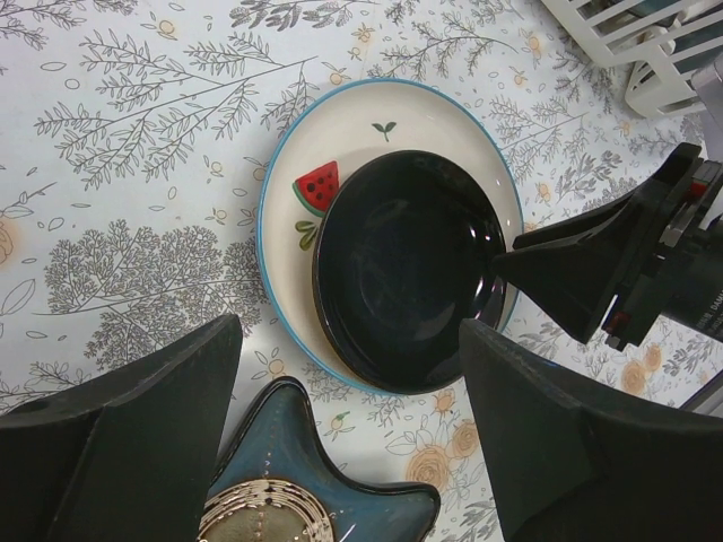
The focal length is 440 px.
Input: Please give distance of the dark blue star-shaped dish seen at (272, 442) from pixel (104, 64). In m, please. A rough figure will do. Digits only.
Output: 0.23
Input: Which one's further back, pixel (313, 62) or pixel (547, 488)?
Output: pixel (313, 62)
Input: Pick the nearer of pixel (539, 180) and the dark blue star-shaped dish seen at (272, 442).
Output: dark blue star-shaped dish seen at (272, 442)
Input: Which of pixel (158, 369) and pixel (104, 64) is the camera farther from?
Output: pixel (104, 64)
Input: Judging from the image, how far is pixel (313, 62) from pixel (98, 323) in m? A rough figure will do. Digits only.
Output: 0.21
